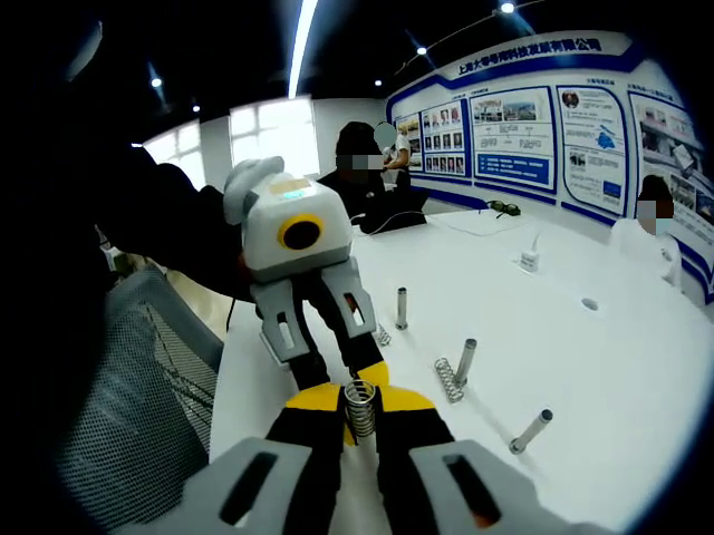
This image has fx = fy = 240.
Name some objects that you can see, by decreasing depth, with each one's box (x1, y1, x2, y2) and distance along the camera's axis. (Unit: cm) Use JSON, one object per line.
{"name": "black sunglasses", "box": [486, 201, 521, 218], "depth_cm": 83.2}
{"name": "black laptop", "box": [358, 185, 428, 234], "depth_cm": 70.8}
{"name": "small white bottle", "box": [520, 233, 540, 273], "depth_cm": 39.4}
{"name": "metal pin", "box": [395, 288, 408, 330], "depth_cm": 30.0}
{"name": "metal pin", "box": [454, 339, 477, 388], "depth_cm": 18.6}

